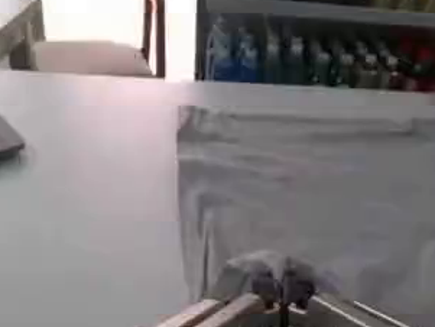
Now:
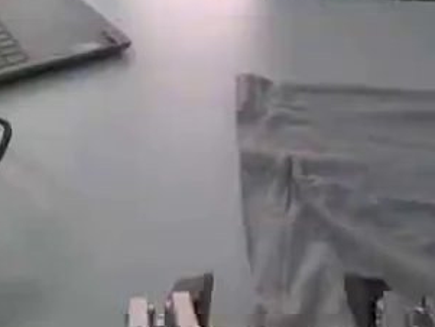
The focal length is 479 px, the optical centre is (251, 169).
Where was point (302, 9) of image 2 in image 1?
[226, 99]
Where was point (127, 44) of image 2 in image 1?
[20, 146]
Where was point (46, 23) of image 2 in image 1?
out of view
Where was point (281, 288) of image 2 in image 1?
out of view
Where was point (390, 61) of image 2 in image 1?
[317, 158]
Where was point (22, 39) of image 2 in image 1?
out of view
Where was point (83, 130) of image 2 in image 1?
out of view
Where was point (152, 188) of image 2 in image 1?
out of view
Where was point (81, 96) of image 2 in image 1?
out of view
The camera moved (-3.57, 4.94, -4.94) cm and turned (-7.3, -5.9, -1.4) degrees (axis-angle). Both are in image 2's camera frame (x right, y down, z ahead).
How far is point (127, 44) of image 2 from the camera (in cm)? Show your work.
Match in image 1: (20, 146)
Lens distortion: small
With the camera's turn undone = (20, 146) rotated by (7.3, 5.9, 1.4) degrees = (77, 81)
Shift in x = 77 - 127 = -50 px
Pixels from centre = 77 - 251 = -174 px
Depth = (focal length · move right - pixels from centre · move ahead) / shift = (479 · (-3.57) - (-174) · (-4.94)) / (-50) = (-1710.03 - 859.56) / (-50) = -2569.59 / (-50) = 51.4 cm
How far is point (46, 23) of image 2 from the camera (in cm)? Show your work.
Match in image 1: out of view, so can't triangulate
Depth by eye ≈ 52.8 cm
